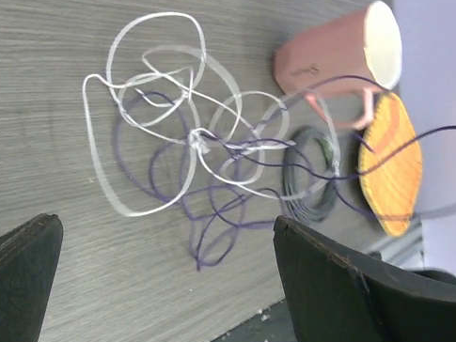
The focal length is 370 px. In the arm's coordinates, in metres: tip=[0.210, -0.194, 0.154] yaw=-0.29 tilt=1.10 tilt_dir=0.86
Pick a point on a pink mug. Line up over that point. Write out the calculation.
Pink mug: pixel (358, 43)
Spot straight below the gripper: (41, 214)
Error right in the image ≈ 0.243 m
Error up in the image ≈ 0.153 m
Image right, in the arm's axes = (cos(yaw), sin(yaw)) = (cos(-0.29), sin(-0.29)) = (0.958, -0.286)
Image up, in the arm's axes = (-sin(yaw), cos(yaw)) = (0.286, 0.958)
Move = error right × image right + error up × image up = 0.243 × (0.958, -0.286) + 0.153 × (0.286, 0.958) = (0.277, 0.077) m
Target = tip + move = (0.210, -0.194) + (0.277, 0.077) = (0.487, -0.117) m
Distance to move = √(0.277² + 0.077²) = 0.288 m
Lined up to begin with (within 0.02 m)? 0.288 ≥ 0.02, so no
